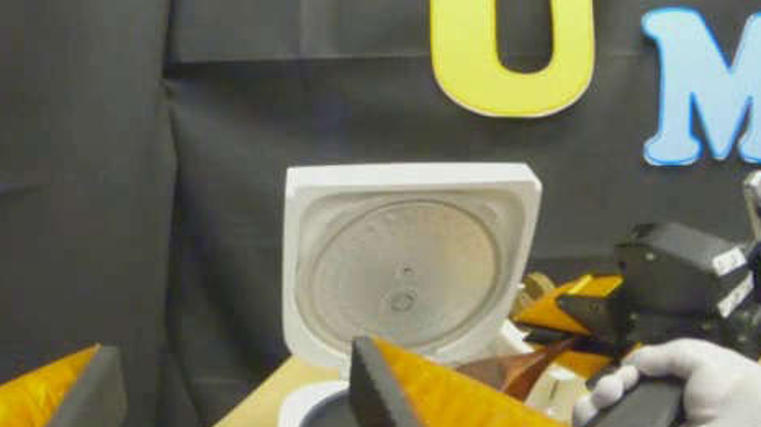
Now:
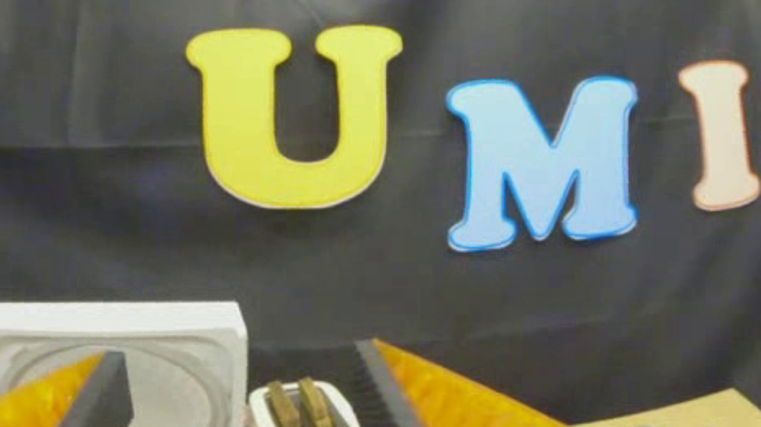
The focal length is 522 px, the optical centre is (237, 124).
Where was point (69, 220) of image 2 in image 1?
[300, 130]
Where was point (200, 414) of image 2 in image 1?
[482, 280]
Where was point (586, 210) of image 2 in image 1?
[757, 135]
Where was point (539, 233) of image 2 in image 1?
[719, 153]
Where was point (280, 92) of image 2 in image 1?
[500, 9]
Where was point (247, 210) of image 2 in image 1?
[470, 117]
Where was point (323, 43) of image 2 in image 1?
out of view
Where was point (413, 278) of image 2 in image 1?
[614, 189]
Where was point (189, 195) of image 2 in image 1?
[416, 102]
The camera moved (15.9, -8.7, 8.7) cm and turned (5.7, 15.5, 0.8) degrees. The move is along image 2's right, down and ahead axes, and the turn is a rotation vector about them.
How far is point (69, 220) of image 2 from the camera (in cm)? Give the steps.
Same point in image 1: (300, 130)
Lens distortion: too large to triangulate
Estimated depth ≈ 92.0 cm
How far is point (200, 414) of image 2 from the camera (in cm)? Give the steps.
Same point in image 1: (482, 280)
Lens distortion: too large to triangulate
Estimated depth ≈ 43.2 cm
